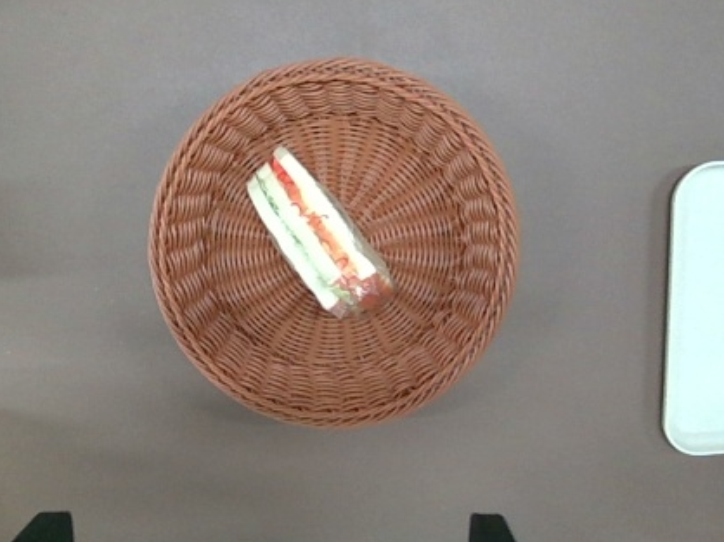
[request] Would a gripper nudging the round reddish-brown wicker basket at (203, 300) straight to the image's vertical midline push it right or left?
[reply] right
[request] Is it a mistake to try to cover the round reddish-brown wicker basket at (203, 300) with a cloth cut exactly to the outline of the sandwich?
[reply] yes
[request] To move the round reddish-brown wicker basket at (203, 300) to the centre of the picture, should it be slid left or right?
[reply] right
